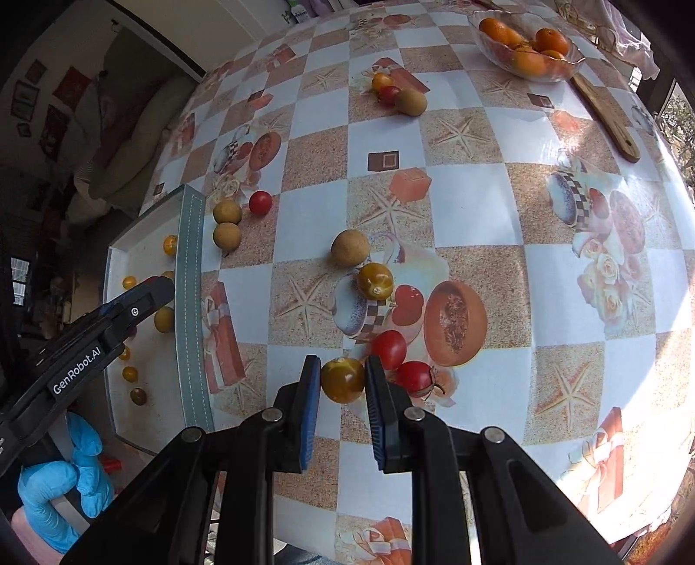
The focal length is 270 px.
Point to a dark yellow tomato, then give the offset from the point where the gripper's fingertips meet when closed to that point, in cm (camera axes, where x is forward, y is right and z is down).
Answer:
(342, 379), offset (-1.6, -0.1, 0.0)

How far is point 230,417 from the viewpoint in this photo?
20.7 centimetres

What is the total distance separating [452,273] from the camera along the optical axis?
16.0 centimetres

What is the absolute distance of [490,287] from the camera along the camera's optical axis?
0.489 ft

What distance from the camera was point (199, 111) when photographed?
1.113 feet

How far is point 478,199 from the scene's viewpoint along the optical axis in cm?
15.9

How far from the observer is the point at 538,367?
129 mm

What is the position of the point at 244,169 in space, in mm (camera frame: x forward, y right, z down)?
(251, -103, -137)

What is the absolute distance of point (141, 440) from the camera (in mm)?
251

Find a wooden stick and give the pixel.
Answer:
(605, 119)

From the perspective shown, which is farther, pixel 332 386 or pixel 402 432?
pixel 332 386

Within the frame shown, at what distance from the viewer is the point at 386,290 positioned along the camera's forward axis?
161mm

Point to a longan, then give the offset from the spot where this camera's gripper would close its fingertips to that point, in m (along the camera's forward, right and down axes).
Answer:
(350, 247), offset (0.037, 0.005, -0.067)

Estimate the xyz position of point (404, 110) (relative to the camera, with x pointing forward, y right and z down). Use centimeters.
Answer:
(18.0, 5.4, -15.7)

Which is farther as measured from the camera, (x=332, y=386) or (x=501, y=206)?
(x=501, y=206)

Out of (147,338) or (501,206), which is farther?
(147,338)

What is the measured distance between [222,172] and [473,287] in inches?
11.27

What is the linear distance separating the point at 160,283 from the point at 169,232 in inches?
7.02

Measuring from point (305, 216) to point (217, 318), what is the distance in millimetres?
122

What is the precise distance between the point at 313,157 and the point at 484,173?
0.146 meters
